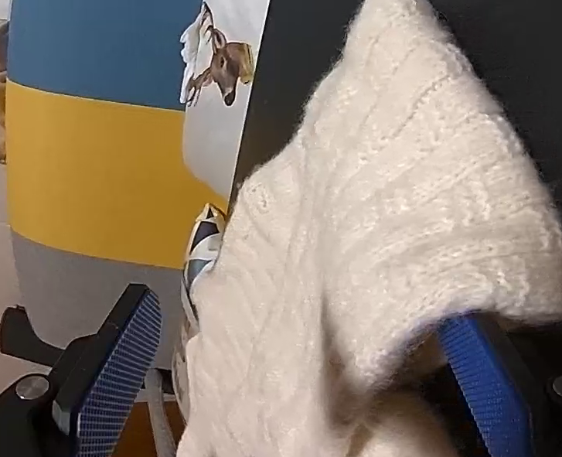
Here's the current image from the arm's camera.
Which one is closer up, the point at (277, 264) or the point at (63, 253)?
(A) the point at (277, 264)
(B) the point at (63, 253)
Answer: (A)
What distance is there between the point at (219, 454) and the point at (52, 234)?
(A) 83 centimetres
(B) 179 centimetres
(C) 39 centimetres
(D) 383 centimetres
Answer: (A)
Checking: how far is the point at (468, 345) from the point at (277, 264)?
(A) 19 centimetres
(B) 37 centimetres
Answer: (A)
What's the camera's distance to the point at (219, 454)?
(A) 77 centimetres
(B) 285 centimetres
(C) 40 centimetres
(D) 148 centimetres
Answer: (C)
